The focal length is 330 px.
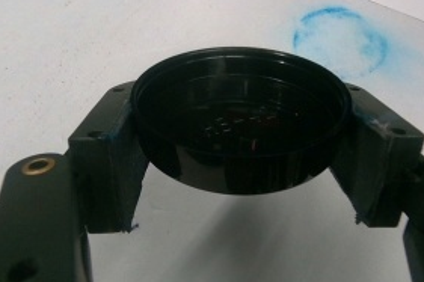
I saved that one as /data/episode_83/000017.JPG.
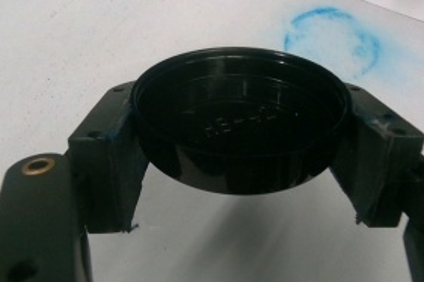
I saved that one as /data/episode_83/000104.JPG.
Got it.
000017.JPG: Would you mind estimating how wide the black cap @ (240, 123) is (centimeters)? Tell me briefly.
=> In reality, the black cap @ (240, 123) is 5.7 centimeters wide.
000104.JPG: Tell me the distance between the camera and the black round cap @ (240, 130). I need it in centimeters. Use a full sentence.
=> The black round cap @ (240, 130) has a depth from the camera of 10.0 centimeters.
